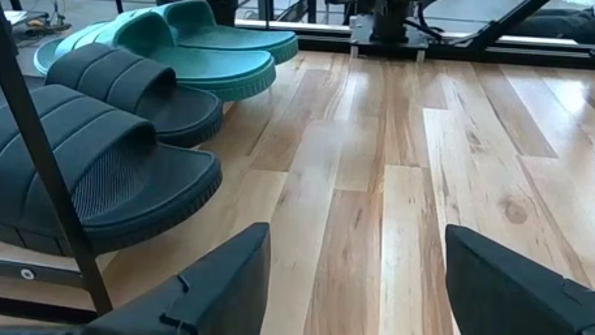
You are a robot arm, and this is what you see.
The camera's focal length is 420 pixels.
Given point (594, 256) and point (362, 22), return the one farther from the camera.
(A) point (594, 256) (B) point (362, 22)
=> (B) point (362, 22)
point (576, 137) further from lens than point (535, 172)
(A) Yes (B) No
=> (A) Yes
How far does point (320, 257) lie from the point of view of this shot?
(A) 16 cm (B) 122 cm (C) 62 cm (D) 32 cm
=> (D) 32 cm
